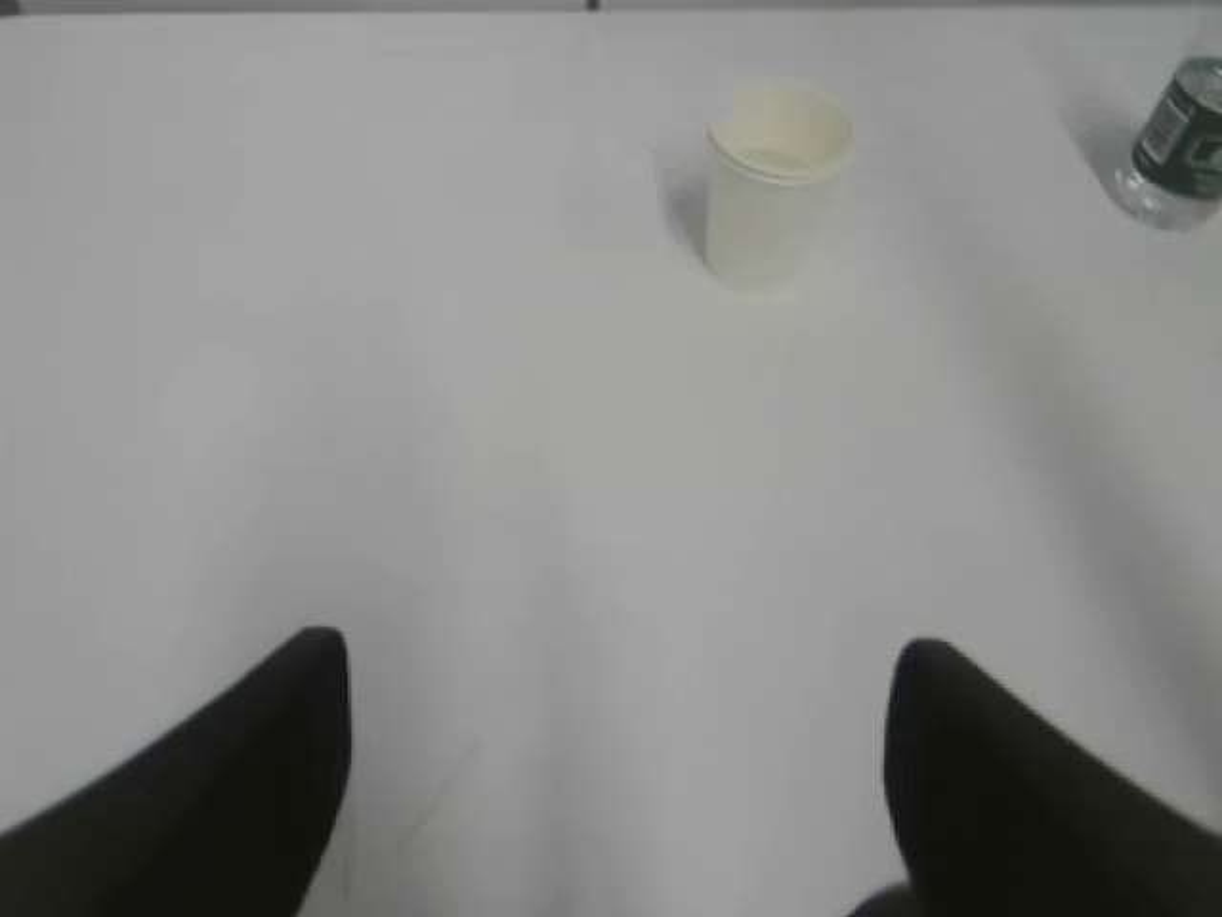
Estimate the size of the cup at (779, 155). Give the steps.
Physical size ≈ 9.9 cm
Opposite edges: (775, 284), (782, 84)
Size in pixels = √((782 − 775)² + (284 − 84)²) = 200 px
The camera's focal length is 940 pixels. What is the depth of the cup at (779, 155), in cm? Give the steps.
Depth = focal length × physical size / size in pixels = 940 × 9.9 / 200 = 46.5 cm
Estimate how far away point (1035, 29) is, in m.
0.702
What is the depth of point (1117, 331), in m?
0.504
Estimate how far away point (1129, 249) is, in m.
0.547
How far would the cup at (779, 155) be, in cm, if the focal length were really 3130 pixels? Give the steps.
Depth = focal length × physical size / size in pixels = 3130 × 9.9 / 200 = 154.9 cm
